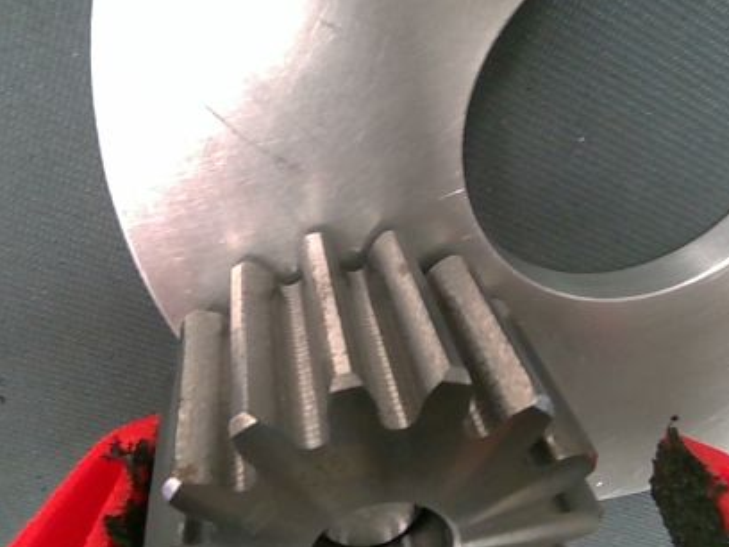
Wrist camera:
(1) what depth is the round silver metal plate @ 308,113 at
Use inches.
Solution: 3.3 in
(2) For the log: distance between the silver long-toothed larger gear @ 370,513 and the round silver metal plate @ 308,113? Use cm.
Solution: 4.8 cm
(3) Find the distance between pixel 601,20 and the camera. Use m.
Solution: 0.091 m
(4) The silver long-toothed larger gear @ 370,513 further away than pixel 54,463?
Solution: No
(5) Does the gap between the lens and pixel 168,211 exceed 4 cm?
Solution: Yes
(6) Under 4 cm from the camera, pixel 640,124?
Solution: No
